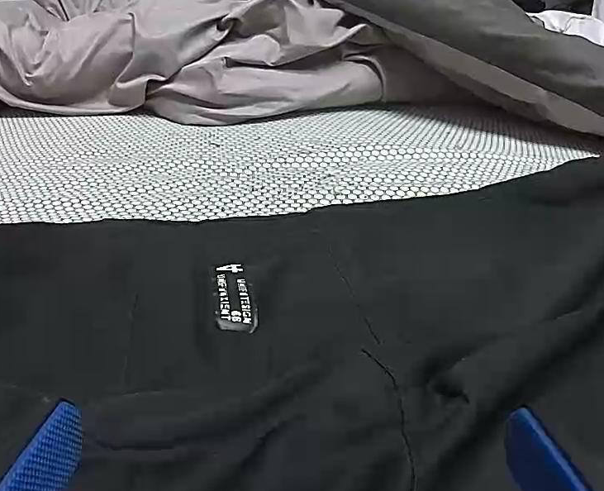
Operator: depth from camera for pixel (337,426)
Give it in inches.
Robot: About 8.8 in
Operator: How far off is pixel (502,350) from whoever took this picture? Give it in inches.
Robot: About 10.3 in
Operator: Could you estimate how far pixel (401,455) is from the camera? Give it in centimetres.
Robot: About 21.0 cm
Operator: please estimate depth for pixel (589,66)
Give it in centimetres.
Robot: About 54.7 cm
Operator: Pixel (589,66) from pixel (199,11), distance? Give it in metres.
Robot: About 0.561 m
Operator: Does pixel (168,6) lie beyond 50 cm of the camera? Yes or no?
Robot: Yes
